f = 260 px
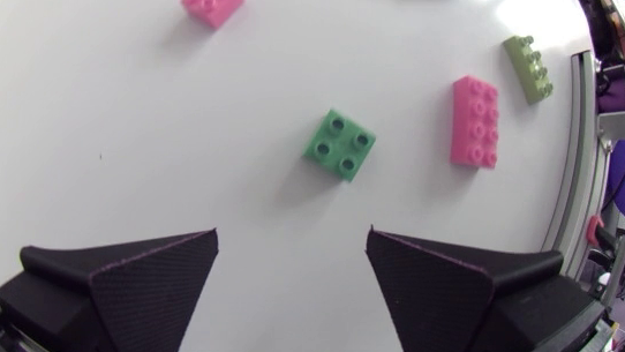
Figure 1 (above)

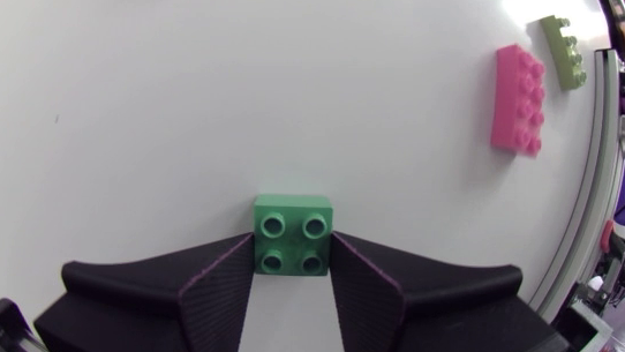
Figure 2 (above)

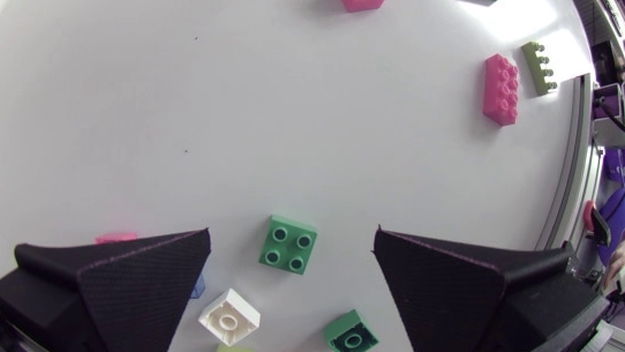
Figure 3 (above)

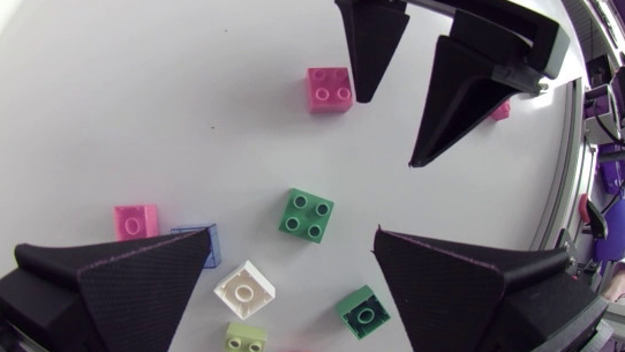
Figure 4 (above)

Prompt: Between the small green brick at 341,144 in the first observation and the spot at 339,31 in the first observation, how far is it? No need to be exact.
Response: ~8cm

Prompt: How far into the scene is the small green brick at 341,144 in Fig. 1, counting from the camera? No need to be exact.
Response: I'd say 14cm.

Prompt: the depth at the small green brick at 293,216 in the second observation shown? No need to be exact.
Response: It's 10cm away.

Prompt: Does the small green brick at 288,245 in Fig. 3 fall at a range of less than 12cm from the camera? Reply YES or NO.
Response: NO

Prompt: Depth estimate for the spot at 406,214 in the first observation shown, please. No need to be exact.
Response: The depth is 17cm.

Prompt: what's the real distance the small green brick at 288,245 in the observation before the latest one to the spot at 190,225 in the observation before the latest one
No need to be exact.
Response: roughly 7cm

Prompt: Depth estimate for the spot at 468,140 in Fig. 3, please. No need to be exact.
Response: Approximately 20cm.

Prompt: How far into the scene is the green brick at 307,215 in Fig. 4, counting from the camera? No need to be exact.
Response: It's roughly 18cm from the lens.

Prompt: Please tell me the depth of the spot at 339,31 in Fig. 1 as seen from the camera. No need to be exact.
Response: Somewhere near 16cm.

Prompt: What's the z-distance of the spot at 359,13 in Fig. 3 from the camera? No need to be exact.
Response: I'd say 19cm.

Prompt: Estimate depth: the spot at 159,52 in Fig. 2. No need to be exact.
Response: Approximately 10cm.

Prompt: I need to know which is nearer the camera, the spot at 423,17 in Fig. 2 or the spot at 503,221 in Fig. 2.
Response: Going with the spot at 423,17 in Fig. 2.

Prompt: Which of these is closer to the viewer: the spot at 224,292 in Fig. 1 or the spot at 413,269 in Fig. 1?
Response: The spot at 413,269 in Fig. 1 is closest.

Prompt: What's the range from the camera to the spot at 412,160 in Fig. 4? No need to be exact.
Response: Depth: 14cm.

